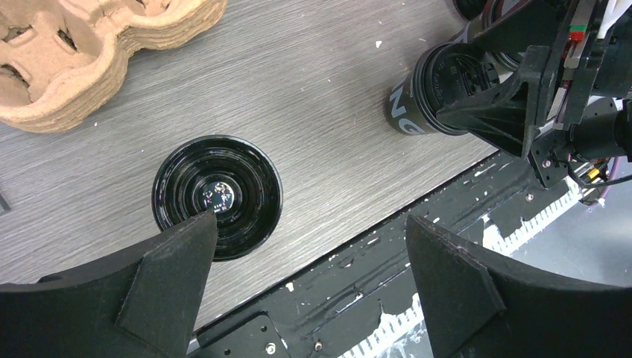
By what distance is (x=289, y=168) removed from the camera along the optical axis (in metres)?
0.350

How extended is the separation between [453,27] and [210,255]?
0.436 metres

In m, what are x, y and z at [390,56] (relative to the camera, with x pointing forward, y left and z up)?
(0.395, -0.091, 0.153)

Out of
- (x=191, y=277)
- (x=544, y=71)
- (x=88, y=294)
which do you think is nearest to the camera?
(x=88, y=294)

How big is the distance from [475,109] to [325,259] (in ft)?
0.700

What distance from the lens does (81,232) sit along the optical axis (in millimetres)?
288

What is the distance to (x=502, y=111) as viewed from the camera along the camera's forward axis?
0.231m

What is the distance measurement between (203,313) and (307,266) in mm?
115

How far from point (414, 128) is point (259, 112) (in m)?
0.165

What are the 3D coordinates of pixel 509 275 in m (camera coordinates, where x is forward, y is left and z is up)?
(0.076, -0.046, -0.022)

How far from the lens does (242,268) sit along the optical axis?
33.0 cm

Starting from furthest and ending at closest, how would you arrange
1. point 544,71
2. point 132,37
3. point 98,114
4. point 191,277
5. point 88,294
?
point 98,114 → point 132,37 → point 544,71 → point 191,277 → point 88,294

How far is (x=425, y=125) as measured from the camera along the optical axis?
0.316 meters

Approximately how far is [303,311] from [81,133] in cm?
27.8

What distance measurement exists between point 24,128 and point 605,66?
389 mm

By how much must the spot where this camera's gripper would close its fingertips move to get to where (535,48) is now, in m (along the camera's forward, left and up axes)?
(0.030, -0.126, 0.092)

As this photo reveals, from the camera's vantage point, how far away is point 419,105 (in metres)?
0.301

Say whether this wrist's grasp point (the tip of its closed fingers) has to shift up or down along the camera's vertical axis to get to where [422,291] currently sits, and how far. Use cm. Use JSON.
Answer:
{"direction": "down", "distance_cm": 2.6}

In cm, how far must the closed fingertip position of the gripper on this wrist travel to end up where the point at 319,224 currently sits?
21.0

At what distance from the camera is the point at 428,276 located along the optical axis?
120mm

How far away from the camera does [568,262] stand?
1.539ft

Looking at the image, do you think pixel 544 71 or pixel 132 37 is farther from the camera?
pixel 132 37

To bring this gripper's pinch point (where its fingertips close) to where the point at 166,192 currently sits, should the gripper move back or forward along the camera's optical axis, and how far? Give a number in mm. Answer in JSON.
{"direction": "forward", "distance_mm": 75}

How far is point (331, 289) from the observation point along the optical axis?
0.357 meters

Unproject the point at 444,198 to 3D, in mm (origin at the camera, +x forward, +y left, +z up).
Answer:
(410, -164, -22)

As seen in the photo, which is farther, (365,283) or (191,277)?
(365,283)

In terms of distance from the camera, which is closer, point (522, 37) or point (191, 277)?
point (191, 277)
